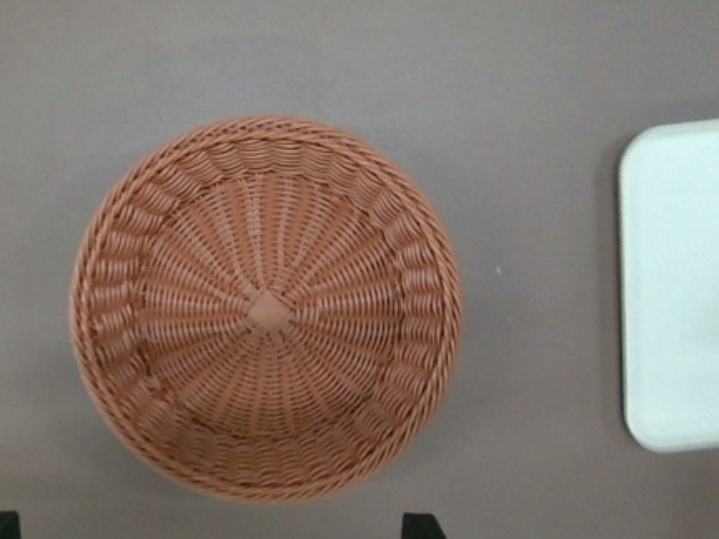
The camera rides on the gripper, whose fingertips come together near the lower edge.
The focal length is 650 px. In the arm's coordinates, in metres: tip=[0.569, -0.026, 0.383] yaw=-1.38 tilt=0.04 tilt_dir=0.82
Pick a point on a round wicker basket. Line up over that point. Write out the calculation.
Round wicker basket: at (265, 290)
Where the gripper would land: (258, 321)
Error right in the image ≈ 0.006 m
Error up in the image ≈ 0.025 m
Image right, in the arm's axes = (cos(yaw), sin(yaw)) = (cos(-1.38), sin(-1.38)) = (0.190, -0.982)
Image up, in the arm's axes = (-sin(yaw), cos(yaw)) = (0.982, 0.190)
Move = error right · image right + error up · image up = 0.006 · (0.190, -0.982) + 0.025 · (0.982, 0.190) = (0.026, -0.001) m
Goal = tip + move = (0.569, -0.026) + (0.026, -0.001) = (0.595, -0.027) m
Distance to move = √(0.026² + (-0.001)²) = 0.026 m
Lined up before moving (within 0.02 m)? 0.026 ≥ 0.02, so no
